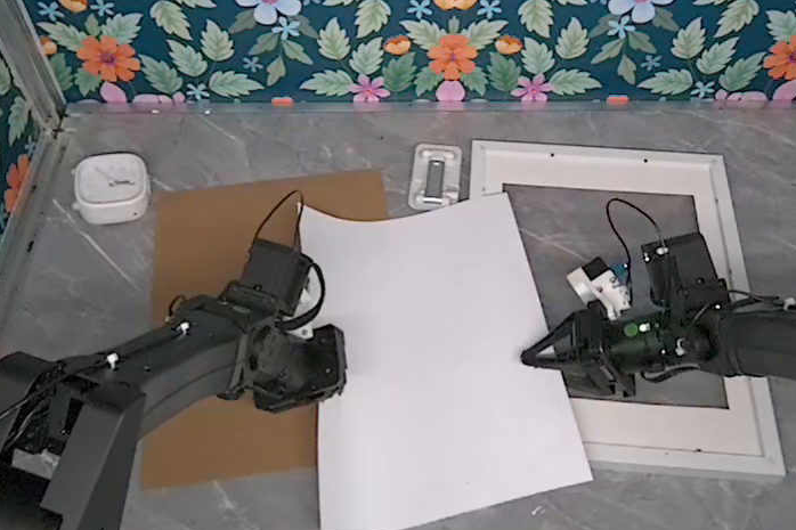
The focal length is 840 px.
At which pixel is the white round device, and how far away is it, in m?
(107, 187), 1.094 m
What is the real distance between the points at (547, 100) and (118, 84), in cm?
63.9
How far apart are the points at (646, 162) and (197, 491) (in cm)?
69.6
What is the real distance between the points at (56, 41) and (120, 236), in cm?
30.8
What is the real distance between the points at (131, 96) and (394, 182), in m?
0.427
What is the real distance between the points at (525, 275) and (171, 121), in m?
0.567
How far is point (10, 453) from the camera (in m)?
0.517
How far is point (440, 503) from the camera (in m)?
0.842
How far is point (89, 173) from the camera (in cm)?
109.9
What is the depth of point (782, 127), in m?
1.206
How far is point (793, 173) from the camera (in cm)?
115.1
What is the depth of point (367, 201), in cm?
111.9
